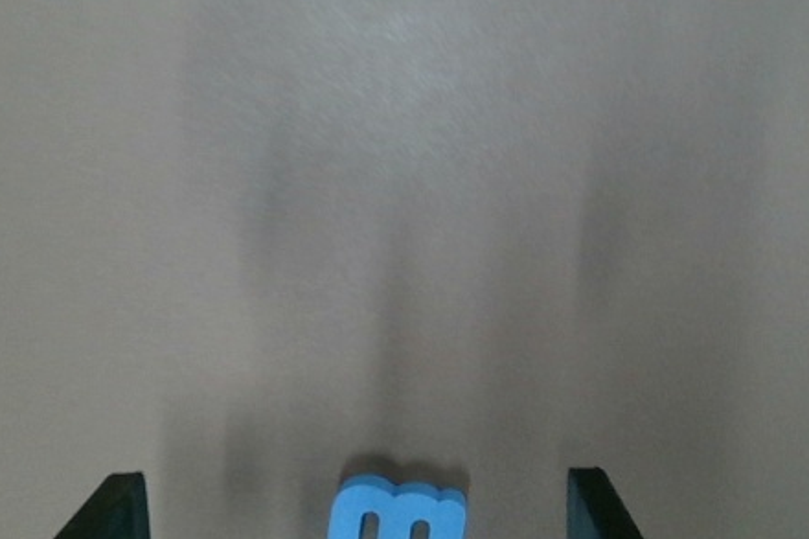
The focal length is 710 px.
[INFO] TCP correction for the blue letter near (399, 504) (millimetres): 9 right, 21 down
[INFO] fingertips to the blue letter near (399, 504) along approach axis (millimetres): 27
